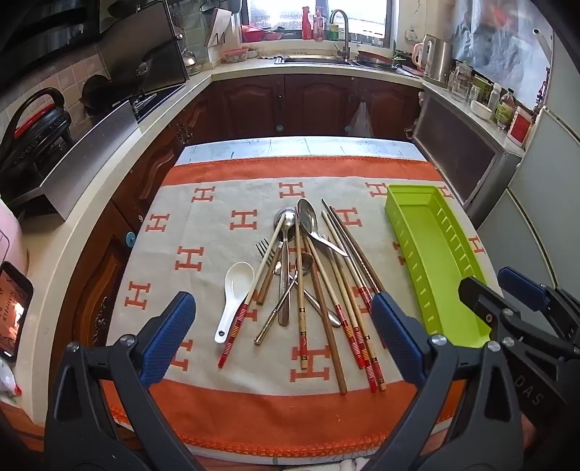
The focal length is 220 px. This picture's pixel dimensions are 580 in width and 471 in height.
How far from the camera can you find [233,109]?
0.995 meters

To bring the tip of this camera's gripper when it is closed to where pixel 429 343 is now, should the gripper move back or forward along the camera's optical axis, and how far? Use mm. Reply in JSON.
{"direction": "back", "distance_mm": 67}

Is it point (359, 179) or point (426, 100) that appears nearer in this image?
point (359, 179)

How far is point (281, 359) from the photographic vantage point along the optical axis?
23.4 centimetres

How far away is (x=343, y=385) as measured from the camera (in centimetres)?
20.4

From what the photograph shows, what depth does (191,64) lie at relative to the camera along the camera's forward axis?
0.855 meters

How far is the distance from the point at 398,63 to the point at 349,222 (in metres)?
1.291

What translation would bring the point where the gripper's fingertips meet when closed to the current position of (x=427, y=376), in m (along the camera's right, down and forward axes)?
(0.047, 0.014, -0.081)

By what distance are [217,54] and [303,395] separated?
1.477m

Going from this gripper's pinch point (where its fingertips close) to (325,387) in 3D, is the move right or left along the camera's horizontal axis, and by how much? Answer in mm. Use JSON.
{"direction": "right", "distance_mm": 49}

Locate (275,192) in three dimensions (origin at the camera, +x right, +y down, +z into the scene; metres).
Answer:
(-0.017, -0.066, 0.416)

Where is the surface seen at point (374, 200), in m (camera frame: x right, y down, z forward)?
(0.170, -0.050, 0.394)

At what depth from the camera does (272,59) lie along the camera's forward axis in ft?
3.337

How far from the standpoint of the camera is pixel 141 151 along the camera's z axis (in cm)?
44.3

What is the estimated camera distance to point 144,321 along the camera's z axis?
25.9 centimetres

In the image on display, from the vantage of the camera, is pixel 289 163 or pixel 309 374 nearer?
pixel 309 374

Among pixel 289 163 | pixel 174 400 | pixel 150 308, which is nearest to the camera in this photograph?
pixel 174 400

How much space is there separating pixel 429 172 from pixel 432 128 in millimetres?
639

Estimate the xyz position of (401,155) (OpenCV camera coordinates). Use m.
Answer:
(0.310, -0.189, 0.507)

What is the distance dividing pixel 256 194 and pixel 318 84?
2.681 feet

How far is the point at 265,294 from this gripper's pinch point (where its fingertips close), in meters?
0.168

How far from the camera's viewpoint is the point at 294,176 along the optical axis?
0.443 m

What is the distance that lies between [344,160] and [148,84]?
929mm

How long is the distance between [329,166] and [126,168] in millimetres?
453

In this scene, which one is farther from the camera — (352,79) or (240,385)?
(352,79)

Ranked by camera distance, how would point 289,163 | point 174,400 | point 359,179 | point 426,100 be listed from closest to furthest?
point 174,400 → point 359,179 → point 289,163 → point 426,100

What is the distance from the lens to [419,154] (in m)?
0.516
